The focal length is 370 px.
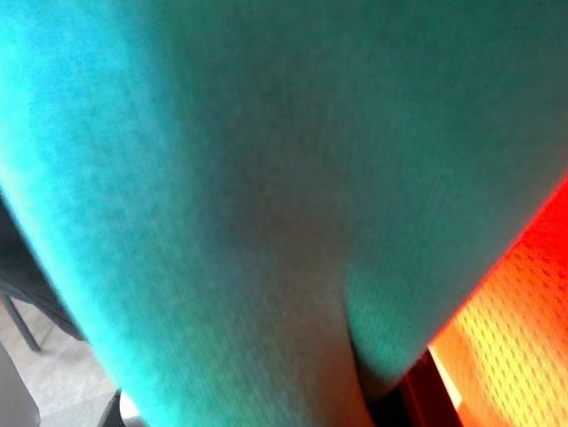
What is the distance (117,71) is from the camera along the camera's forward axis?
43 mm

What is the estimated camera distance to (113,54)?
0.043 metres

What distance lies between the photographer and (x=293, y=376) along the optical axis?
5.2 cm

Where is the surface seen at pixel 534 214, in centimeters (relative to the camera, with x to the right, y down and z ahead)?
(3.8, 0.0, 5.6)

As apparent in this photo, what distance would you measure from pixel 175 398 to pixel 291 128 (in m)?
0.040

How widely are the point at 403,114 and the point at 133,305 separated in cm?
4.4

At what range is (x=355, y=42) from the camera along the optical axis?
0.047 m

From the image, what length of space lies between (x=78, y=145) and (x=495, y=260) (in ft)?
0.203

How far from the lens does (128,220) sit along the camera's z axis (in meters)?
0.046

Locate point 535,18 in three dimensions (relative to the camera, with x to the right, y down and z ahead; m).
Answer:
(0.033, -0.025, 0.048)

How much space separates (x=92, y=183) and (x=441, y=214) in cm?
4.8

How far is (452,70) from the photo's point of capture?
0.161 ft

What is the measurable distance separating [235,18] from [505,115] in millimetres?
39

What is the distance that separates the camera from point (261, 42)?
45 mm

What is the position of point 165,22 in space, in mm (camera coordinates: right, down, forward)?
(-14, -23, 43)

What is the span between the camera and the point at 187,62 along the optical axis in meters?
0.045

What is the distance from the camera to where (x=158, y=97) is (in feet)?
0.147
